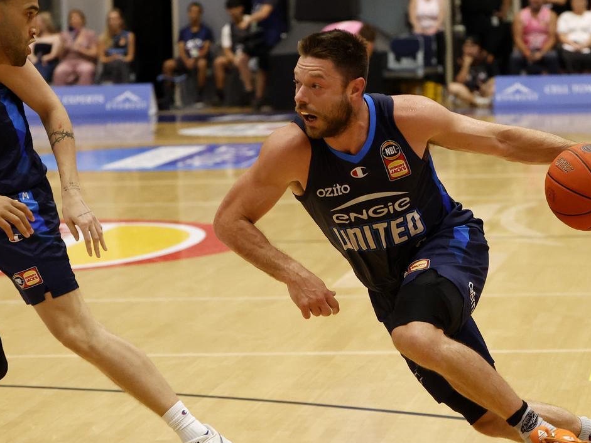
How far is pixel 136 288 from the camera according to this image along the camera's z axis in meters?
7.18

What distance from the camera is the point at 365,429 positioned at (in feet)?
14.5

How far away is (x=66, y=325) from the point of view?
159 inches

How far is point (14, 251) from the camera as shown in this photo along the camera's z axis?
4.05 meters

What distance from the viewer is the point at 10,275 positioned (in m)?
4.10

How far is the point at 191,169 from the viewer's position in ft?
41.3

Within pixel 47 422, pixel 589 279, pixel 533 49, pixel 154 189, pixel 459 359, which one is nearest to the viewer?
pixel 459 359

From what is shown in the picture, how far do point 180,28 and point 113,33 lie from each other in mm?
1715

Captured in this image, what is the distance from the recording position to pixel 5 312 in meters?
6.71

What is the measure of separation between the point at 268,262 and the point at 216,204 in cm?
641

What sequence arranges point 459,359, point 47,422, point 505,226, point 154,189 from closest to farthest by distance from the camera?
point 459,359, point 47,422, point 505,226, point 154,189

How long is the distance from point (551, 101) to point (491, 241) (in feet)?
33.8

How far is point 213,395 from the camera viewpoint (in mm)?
4986

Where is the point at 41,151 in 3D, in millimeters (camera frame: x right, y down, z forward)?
(-3387, -933, 14830)

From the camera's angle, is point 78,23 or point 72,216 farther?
point 78,23

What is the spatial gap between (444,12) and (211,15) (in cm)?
506

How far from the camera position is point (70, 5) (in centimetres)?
2229

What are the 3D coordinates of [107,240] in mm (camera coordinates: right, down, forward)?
(-1478, 146, 8748)

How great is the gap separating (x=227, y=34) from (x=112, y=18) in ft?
6.88

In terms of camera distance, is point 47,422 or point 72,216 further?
point 47,422

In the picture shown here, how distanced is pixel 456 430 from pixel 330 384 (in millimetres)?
825

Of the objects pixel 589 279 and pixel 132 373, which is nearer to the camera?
pixel 132 373

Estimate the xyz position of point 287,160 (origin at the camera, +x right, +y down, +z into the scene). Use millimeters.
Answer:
(-28, -208, 3754)
